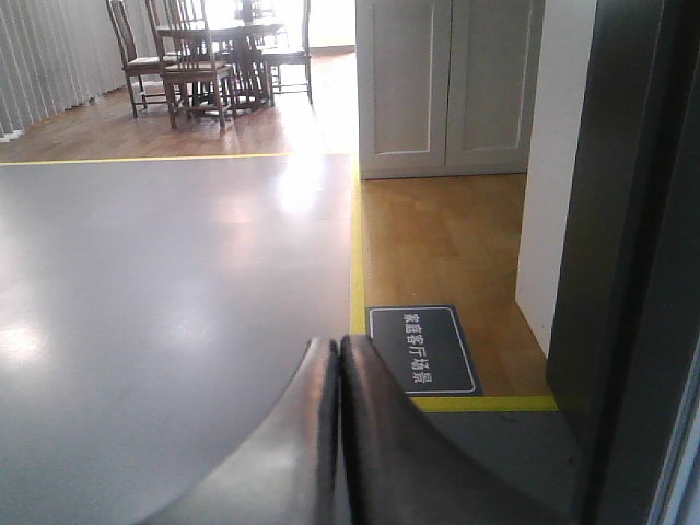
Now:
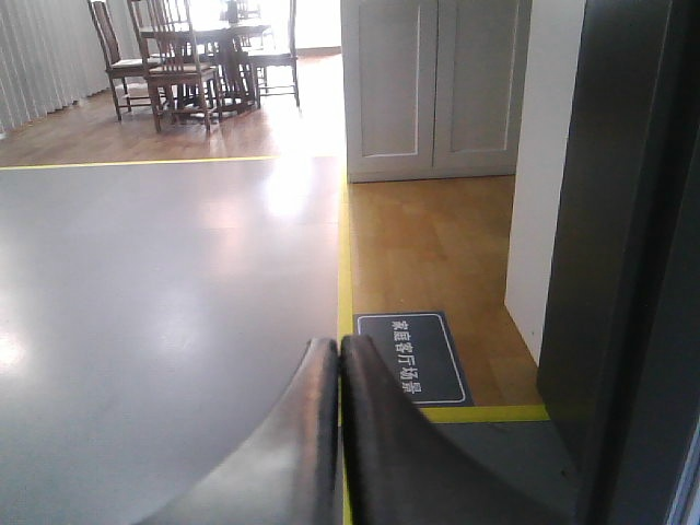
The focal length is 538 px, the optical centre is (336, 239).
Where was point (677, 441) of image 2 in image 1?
[669, 395]
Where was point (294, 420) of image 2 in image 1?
on the gripper
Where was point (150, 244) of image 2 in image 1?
[167, 237]
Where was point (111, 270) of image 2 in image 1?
[129, 262]
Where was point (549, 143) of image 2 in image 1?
[561, 139]
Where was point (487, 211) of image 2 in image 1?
[498, 208]
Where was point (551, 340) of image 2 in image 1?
[561, 332]
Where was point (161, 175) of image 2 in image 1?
[177, 171]
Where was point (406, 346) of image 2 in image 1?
[417, 338]
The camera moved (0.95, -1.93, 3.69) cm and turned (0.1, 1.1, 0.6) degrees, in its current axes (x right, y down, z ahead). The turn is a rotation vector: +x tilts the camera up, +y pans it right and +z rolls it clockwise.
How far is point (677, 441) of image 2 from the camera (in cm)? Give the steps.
Same point in image 1: (669, 395)
Lens distortion: small
Corrected for the turn = (669, 395) rotated by (-0.1, -1.1, -0.6) degrees = (657, 391)
Shift in y = 391 − 441 = -50 px
Pixels from centre = 391 − 239 = 152 px
Depth = (focal length × move down − pixels from centre × move ahead) ÷ shift = (538 × (-1.93) − 152 × 3.69) ÷ (-50) = (-1038.34 − 560.88) ÷ (-50) = -1599.22 ÷ (-50) = 32.0 cm
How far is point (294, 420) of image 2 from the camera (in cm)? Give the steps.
Same point in image 1: it moves with the camera, so can't triangulate
Depth by eye ≈ 8.2 cm
